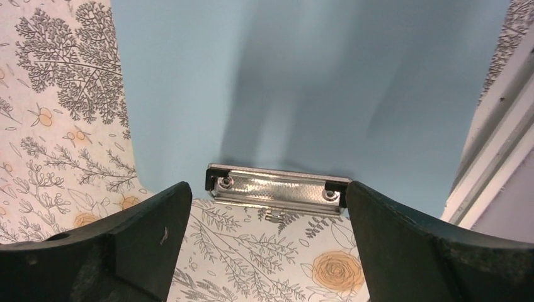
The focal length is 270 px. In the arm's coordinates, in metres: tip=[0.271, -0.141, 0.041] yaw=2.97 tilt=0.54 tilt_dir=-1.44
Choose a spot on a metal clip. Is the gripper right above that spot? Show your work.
Metal clip: at (284, 192)
Going straight down, the gripper lands at: (278, 161)
Offset right in the picture ~ 0.004 m
Offset up in the picture ~ -0.023 m
Picture right, in the arm's axes = (cos(yaw), sin(yaw)) = (cos(2.97), sin(2.97)) = (-0.985, 0.171)
Picture up, in the arm's axes = (-sin(yaw), cos(yaw)) = (-0.171, -0.985)
Move = offset right * picture right + offset up * picture up = 0.004 * (-0.985, 0.171) + (-0.023) * (-0.171, -0.985) = (0.000, 0.023) m
Target = tip + move = (0.271, -0.141) + (0.000, 0.023) = (0.271, -0.118) m
Distance to move = sqrt(0.000**2 + 0.023**2) = 0.023 m
Lined up (within 0.02 m)? 0.023 >= 0.02, so no
